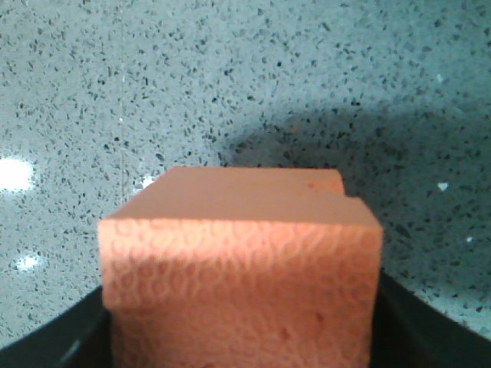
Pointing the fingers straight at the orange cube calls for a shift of 0.4 centimetres to the left and 2.7 centimetres up.
